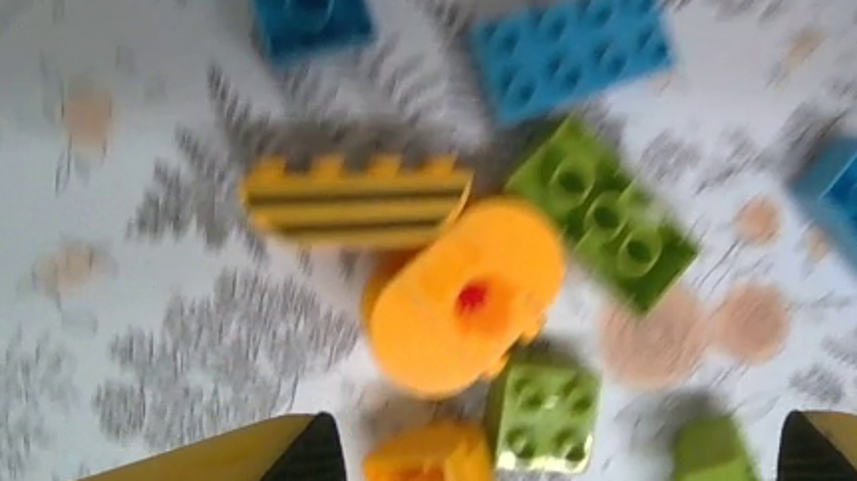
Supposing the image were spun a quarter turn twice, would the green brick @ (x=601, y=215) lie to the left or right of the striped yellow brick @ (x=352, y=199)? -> left
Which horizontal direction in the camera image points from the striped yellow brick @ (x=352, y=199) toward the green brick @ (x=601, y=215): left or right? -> right
